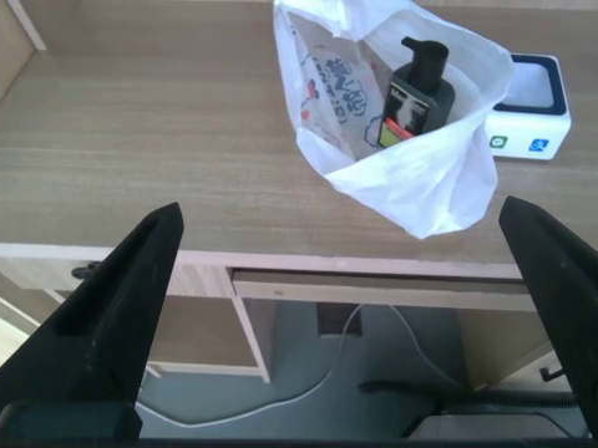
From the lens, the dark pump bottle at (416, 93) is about 38.9cm away.
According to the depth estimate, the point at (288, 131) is 49.2cm from the camera.
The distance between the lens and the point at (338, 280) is 47.5cm.
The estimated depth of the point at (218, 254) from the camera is 39.7cm.
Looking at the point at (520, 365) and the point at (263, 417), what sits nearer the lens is the point at (520, 365).
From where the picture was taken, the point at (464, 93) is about 39.7cm away.
